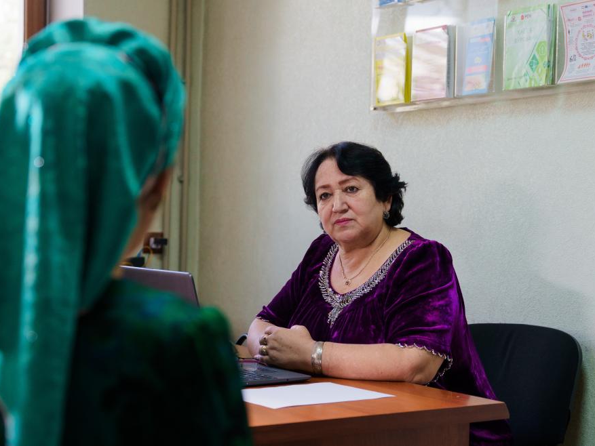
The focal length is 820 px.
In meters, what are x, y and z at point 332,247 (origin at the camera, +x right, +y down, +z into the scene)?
(0.11, 0.08, 2.62)

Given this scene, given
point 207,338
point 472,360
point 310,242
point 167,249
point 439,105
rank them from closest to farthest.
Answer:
point 207,338
point 472,360
point 439,105
point 310,242
point 167,249

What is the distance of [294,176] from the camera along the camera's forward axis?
3371 millimetres

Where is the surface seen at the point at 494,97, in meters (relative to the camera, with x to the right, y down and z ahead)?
(0.60, -0.39, 2.56)

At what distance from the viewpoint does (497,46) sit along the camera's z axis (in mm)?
2541

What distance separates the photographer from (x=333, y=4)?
10.5 ft

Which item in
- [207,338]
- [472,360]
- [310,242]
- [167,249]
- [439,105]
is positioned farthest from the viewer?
[167,249]

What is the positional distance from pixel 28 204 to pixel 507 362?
1.96 m

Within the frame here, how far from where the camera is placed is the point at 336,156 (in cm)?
244

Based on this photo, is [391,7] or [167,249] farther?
[167,249]

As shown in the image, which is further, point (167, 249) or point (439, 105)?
point (167, 249)

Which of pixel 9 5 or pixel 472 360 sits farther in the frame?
pixel 9 5

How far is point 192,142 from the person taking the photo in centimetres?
393

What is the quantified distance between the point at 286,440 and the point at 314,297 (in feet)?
3.38

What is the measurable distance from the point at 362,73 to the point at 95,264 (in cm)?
251

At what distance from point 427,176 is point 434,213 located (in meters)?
0.13

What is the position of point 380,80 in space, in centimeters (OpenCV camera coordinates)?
(29, -50, 289)

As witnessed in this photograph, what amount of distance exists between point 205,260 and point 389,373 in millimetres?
2040

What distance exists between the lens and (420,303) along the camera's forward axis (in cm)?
212

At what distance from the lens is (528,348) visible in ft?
7.65

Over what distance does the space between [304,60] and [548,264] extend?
1.40 metres

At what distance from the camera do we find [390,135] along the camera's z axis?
115 inches

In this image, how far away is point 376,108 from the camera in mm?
2938
